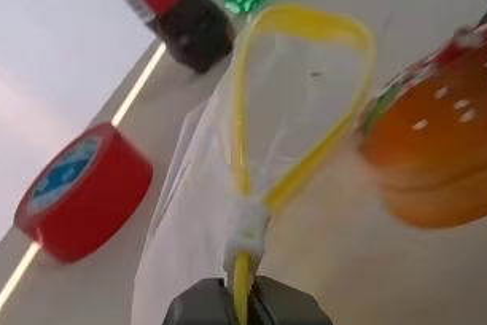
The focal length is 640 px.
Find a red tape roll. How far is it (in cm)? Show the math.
Location: (94, 185)
Opposite edges: (39, 241), (132, 148)
Span in the image = sqrt((132 - 39)^2 + (241 - 148)^2) = 132 px
Actual span ≈ 10.0 cm
Distance from the camera = focal length * actual span / span in the image = 640 * 10.0 / 132 = 48.5 cm
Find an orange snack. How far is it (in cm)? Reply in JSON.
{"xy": [448, 133], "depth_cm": 15.4}
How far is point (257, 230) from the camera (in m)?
0.10
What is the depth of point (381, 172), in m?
0.17
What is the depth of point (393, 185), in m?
0.17
